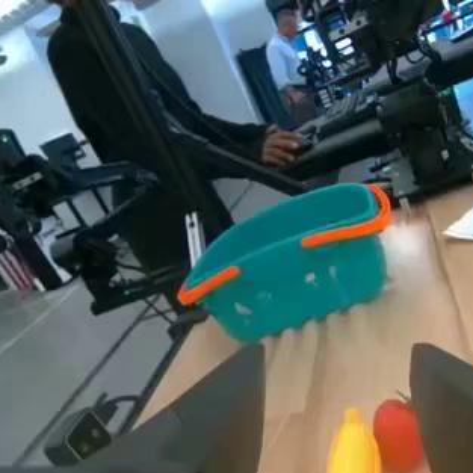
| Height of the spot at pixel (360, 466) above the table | 0.04 m. |
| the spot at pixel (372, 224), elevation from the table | 0.09 m. |
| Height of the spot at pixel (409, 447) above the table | 0.02 m. |
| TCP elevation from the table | 0.19 m. |
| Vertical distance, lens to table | 0.25 m. |
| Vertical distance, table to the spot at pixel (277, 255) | 0.09 m. |
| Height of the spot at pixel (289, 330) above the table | 0.00 m. |
